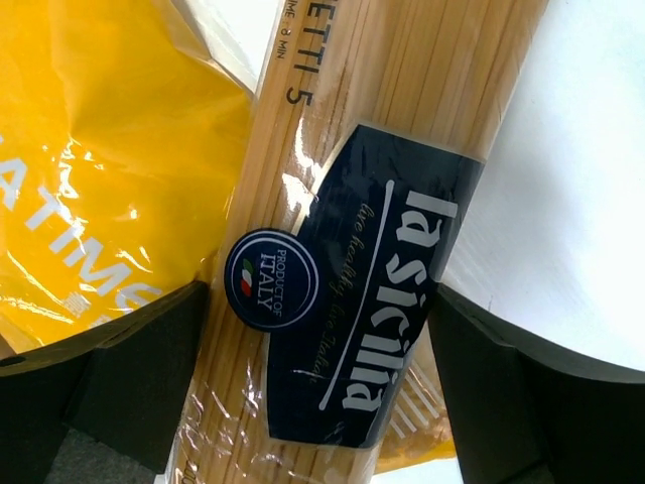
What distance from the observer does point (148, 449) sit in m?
0.10

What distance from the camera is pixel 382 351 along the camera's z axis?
0.431 ft

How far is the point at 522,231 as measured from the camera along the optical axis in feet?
0.56

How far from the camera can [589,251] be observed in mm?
174

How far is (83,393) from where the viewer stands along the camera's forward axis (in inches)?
2.96

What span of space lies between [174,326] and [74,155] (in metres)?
0.06

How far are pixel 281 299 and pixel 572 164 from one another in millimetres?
127

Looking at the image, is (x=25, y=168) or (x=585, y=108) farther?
(x=585, y=108)

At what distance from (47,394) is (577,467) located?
0.09 meters

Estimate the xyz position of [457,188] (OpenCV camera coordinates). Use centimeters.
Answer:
(3.8, -1.6, 12.1)

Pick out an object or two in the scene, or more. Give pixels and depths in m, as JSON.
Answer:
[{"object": "spaghetti pack", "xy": [372, 202], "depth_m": 0.117}]

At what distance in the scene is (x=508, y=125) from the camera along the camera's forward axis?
5.99 inches

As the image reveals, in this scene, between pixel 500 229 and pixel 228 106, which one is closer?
pixel 228 106

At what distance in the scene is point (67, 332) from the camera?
0.466 ft

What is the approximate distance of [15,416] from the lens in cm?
6.0

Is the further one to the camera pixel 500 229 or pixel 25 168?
pixel 500 229

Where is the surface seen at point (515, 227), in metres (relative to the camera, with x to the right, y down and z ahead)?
(0.080, -0.005, 0.172)

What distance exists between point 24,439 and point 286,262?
7.2cm
